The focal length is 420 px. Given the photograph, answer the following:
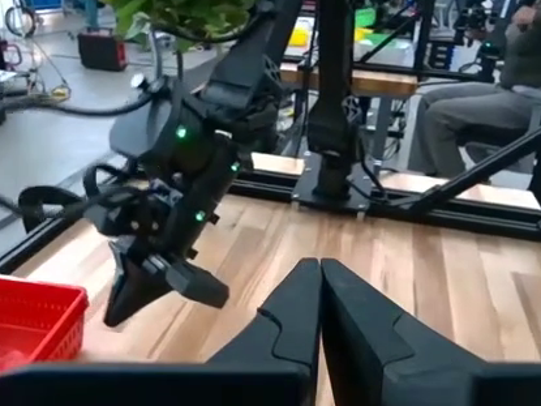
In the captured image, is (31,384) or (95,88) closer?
(31,384)

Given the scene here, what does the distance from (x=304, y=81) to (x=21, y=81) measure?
3.460m

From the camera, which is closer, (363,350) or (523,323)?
(363,350)

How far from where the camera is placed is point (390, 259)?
60.1 cm

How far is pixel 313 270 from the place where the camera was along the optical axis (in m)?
0.095

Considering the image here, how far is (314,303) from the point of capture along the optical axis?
0.077m

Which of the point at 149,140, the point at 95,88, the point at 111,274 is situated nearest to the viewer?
the point at 149,140

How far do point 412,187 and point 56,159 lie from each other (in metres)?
2.688

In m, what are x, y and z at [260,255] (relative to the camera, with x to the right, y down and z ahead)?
(-0.014, 0.074, 0.599)

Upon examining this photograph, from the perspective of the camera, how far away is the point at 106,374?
1.35 inches

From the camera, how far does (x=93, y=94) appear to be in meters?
3.983

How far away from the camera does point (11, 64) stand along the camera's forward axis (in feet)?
13.327

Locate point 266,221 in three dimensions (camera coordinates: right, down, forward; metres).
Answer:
(-0.006, 0.029, 0.676)

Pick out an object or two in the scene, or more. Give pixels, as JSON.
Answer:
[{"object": "person", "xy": [519, 58]}]

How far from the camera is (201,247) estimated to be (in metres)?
0.611

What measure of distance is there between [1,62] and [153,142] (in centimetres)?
434.8

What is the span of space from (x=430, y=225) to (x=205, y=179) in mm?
450

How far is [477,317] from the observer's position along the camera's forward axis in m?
0.499
